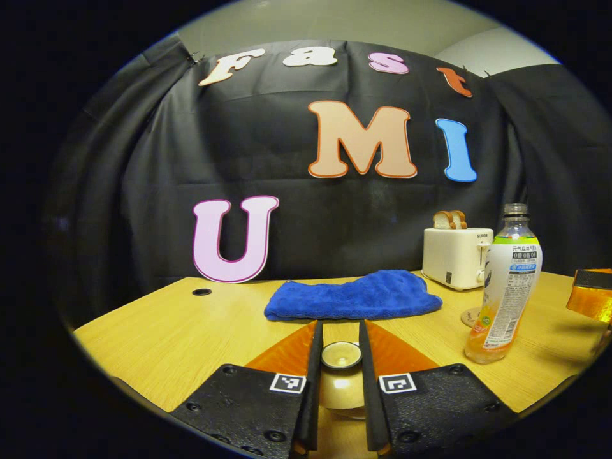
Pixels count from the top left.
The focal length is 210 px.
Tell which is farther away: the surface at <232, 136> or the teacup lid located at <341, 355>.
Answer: the surface at <232, 136>
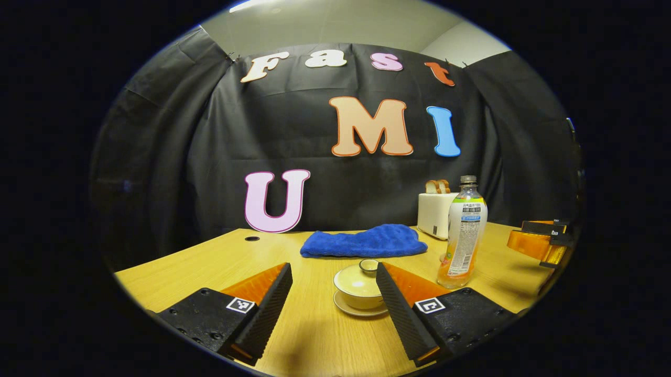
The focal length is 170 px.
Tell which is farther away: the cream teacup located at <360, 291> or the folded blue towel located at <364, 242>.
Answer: the folded blue towel
